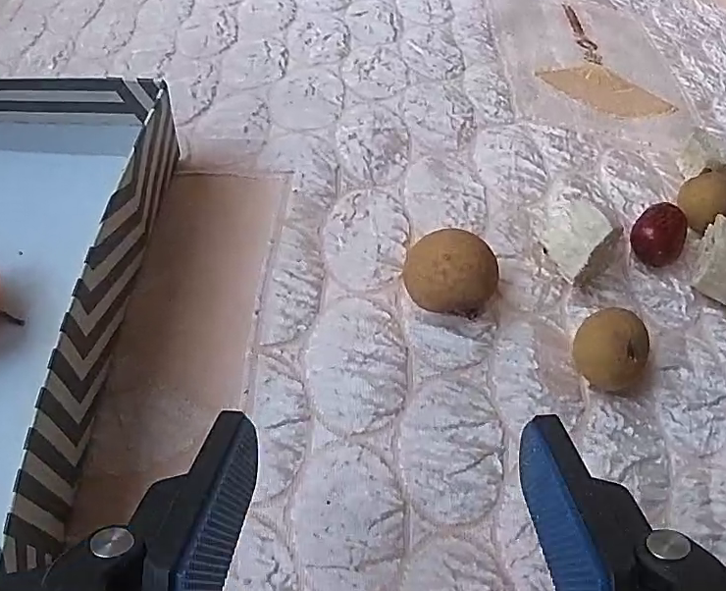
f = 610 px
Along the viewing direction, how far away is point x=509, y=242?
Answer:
206 millimeters
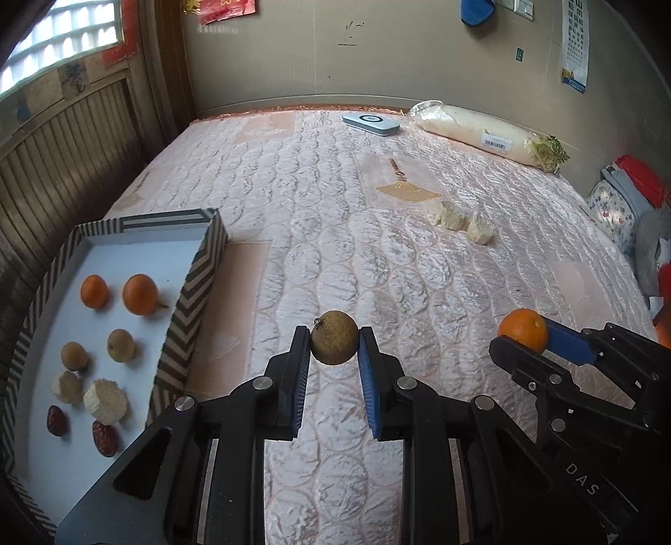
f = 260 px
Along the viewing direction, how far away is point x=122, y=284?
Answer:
188 millimeters
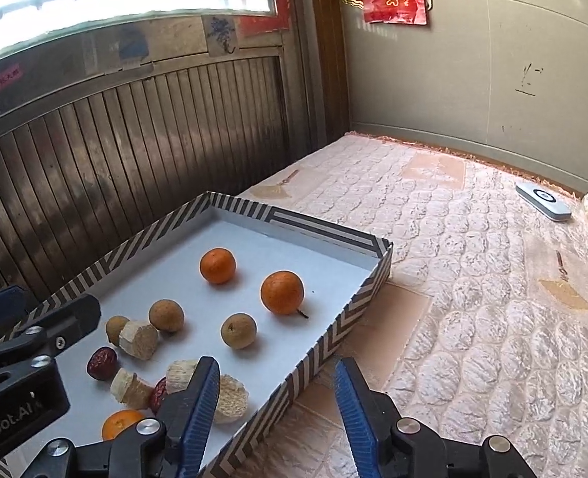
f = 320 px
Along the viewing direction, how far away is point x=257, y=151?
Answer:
633 millimeters
